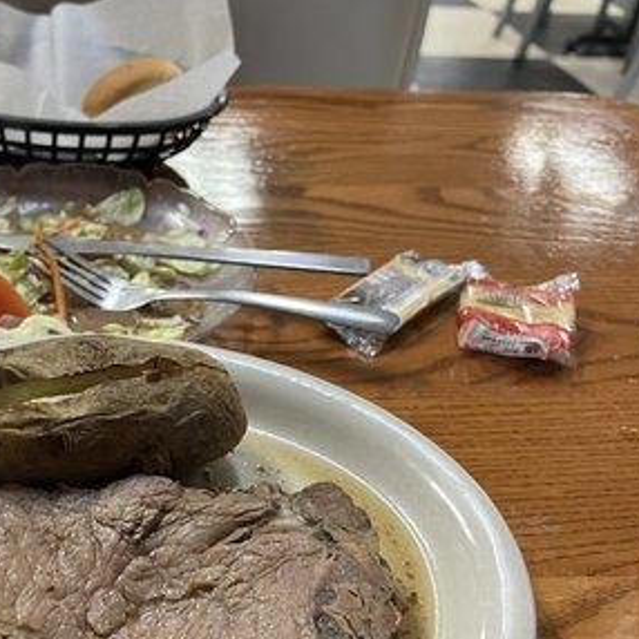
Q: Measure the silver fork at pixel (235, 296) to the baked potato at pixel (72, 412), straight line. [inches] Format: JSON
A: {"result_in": 6.4}
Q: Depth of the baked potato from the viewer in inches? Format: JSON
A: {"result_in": 23.1}
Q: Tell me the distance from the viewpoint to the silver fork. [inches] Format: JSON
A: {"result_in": 28.6}
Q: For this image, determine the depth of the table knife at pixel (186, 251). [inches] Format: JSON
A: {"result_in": 29.7}
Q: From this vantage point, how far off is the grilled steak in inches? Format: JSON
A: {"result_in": 21.4}
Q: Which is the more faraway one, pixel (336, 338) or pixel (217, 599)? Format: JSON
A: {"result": "pixel (336, 338)"}
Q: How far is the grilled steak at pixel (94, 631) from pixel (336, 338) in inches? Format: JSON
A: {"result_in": 9.2}
